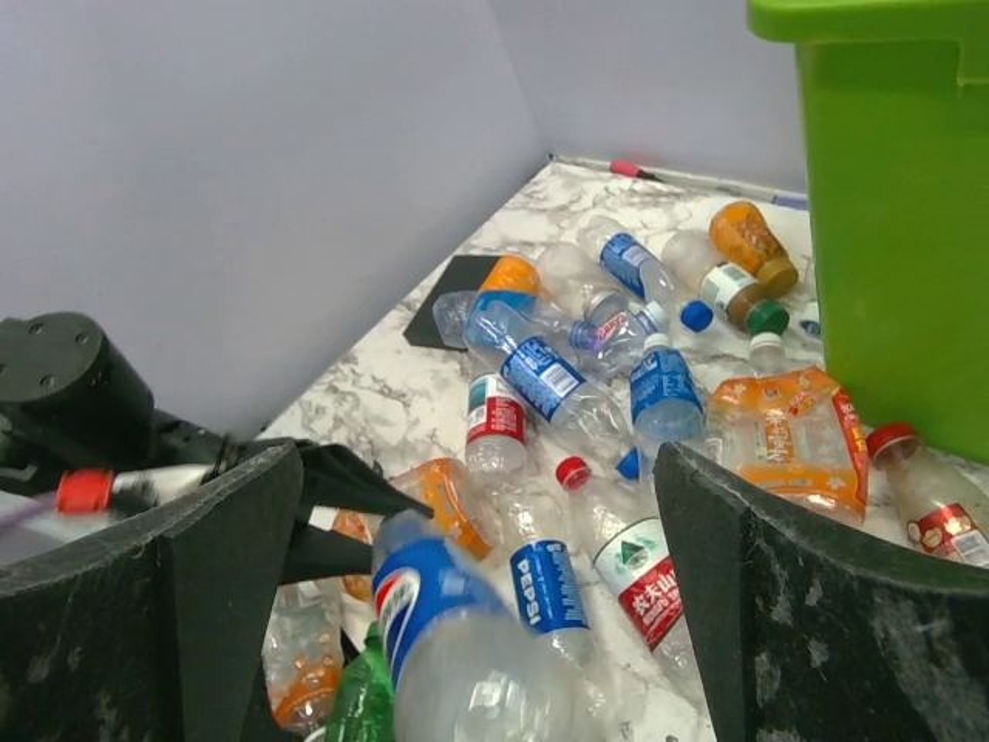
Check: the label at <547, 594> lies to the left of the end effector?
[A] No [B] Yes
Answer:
[A]
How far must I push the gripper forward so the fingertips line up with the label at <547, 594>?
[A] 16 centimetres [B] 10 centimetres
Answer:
[B]
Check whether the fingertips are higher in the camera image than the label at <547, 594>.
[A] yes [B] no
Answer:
[A]
